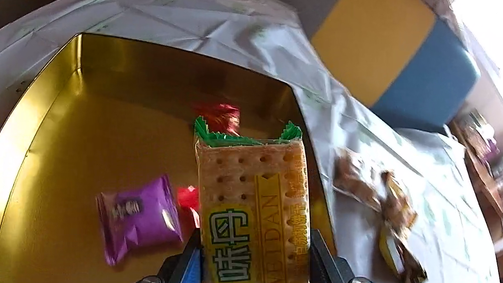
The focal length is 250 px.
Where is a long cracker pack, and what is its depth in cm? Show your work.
Position in the image: (253, 192)
Opposite edges: (200, 229), (309, 222)
Span in the image = √((309 − 200)² + (229 − 222)²) = 109 px
Physical span ≈ 4.5 cm
Depth = focal length × physical span ÷ span in the image = 250 × 4.5 ÷ 109 = 10.3 cm
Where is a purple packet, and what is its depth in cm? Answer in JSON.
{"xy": [138, 221], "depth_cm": 15.7}
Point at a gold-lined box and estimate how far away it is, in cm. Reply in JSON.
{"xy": [56, 110], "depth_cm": 19.7}
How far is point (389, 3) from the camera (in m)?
0.731
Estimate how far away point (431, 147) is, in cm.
88.7
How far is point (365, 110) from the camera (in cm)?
49.5
